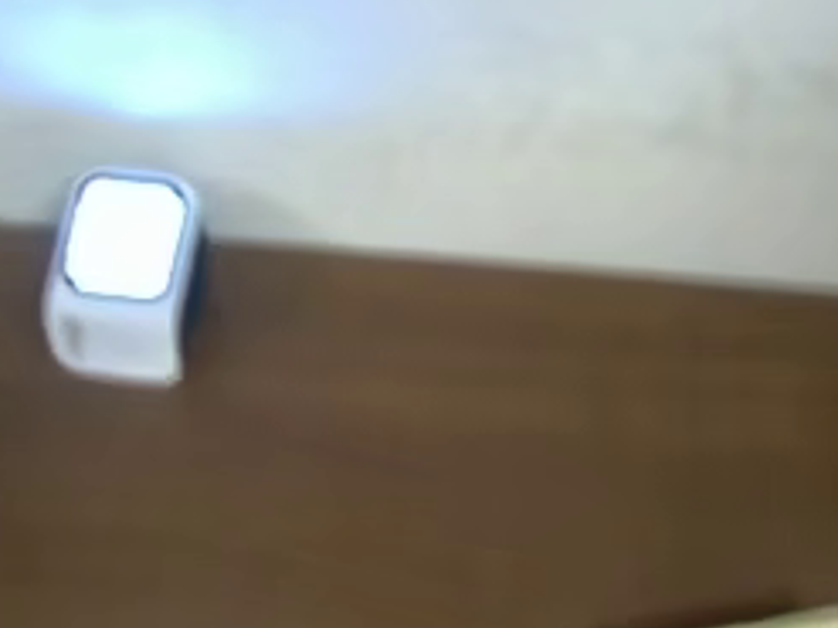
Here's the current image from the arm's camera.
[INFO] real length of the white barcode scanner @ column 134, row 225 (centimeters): 15
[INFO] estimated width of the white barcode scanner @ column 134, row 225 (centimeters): 10
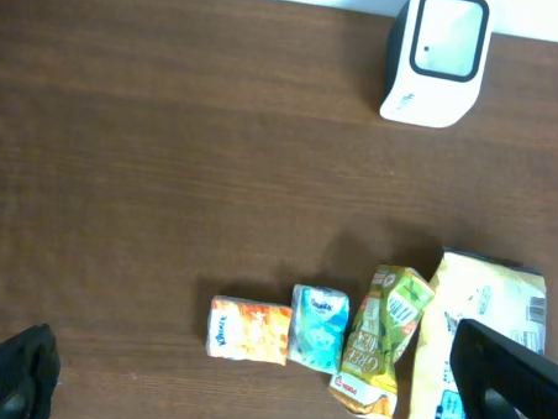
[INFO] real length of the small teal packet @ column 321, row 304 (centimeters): 7
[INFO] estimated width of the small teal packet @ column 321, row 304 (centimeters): 5
